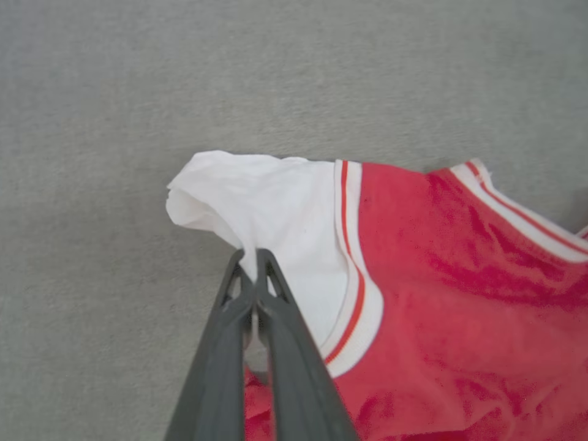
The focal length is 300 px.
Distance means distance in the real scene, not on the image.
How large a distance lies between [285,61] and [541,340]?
0.246m

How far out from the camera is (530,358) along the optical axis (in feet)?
0.628

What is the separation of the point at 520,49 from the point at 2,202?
1.380ft

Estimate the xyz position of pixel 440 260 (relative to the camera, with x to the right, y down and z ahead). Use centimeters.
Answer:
(9.2, 2.5, 20.2)

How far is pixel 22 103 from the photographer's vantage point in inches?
7.54

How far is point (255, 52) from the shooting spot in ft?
0.722

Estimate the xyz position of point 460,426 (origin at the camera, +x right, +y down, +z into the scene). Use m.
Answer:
(0.098, 0.122, 0.187)

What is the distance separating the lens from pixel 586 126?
258mm

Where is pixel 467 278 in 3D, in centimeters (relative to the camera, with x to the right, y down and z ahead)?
(10.9, 3.7, 20.3)

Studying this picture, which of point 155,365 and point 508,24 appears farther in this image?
point 508,24

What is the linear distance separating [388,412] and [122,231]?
0.200 meters

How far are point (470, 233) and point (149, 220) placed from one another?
0.691 feet

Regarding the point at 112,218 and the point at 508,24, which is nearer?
the point at 112,218

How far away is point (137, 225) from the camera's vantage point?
0.191 metres

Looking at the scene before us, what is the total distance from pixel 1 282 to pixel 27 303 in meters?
0.024

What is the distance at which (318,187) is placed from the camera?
0.188 metres

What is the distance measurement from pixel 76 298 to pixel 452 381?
243 mm

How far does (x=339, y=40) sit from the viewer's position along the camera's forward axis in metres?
0.232

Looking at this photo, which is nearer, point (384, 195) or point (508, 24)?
point (384, 195)

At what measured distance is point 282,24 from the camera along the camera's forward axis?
0.228 m

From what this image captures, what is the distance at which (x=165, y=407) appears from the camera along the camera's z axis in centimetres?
19.0
